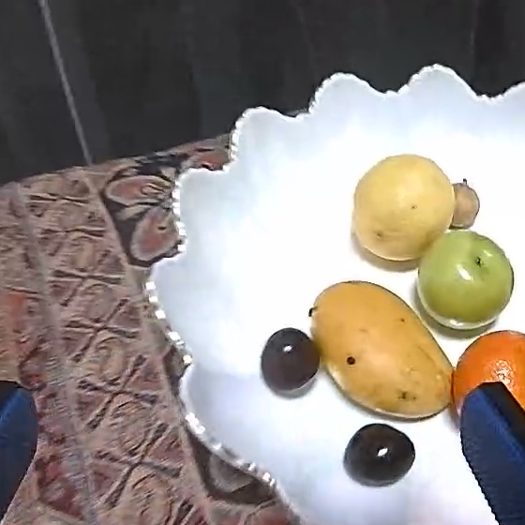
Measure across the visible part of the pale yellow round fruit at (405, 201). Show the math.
True span ~ 5.8 cm
Endpoints: (362, 246), (438, 167)
Apparent span = sqrt((438 - 362)**2 + (246 - 167)**2) = 110 px
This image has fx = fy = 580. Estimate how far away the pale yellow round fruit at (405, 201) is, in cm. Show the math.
Depth = focal length * true span / apparent span = 580 * 5.8 / 110 = 30.6 cm
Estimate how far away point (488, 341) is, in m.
0.23
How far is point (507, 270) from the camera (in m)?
0.26
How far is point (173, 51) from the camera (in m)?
0.48
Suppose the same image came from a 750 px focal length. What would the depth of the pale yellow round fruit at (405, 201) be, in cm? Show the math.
Depth = focal length * true span / apparent span = 750 * 5.8 / 110 = 39.5 cm
